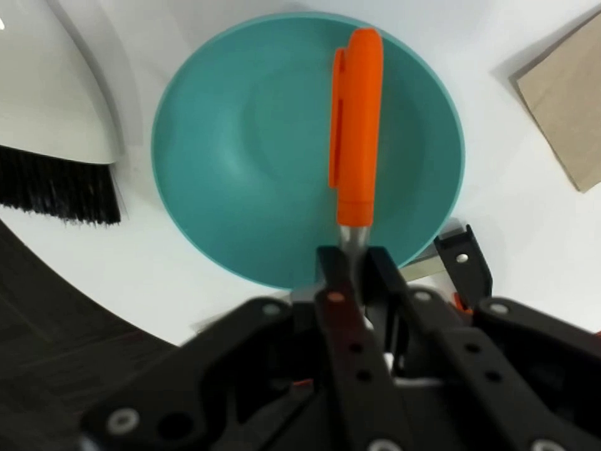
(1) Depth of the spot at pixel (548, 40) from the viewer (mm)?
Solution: 280 millimeters
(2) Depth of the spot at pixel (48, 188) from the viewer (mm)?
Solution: 323 millimeters
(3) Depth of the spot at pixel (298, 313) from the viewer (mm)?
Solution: 129 millimeters
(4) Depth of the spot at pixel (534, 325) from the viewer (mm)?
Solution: 116 millimeters
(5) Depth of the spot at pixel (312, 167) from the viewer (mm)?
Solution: 325 millimeters
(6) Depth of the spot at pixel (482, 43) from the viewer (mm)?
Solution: 280 millimeters
